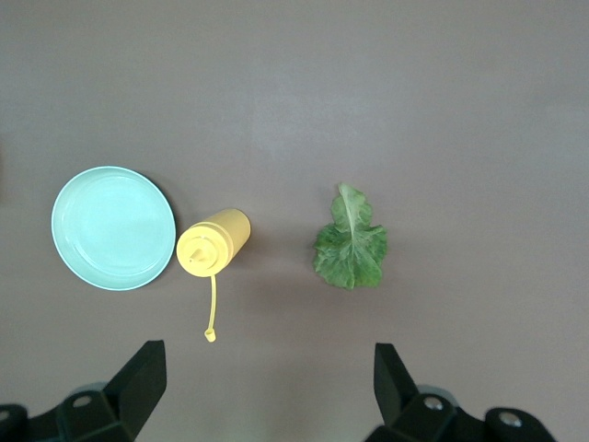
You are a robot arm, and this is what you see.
Given the green lettuce leaf and the mint-green plate near (113,227), the object that is smaller in reality is the green lettuce leaf.
Since the green lettuce leaf won't move, the yellow squeeze bottle must go to the right in the image to meet it.
If the yellow squeeze bottle were picked up and set down at the mint-green plate near (113,227), it would have traveled across the image to the left.
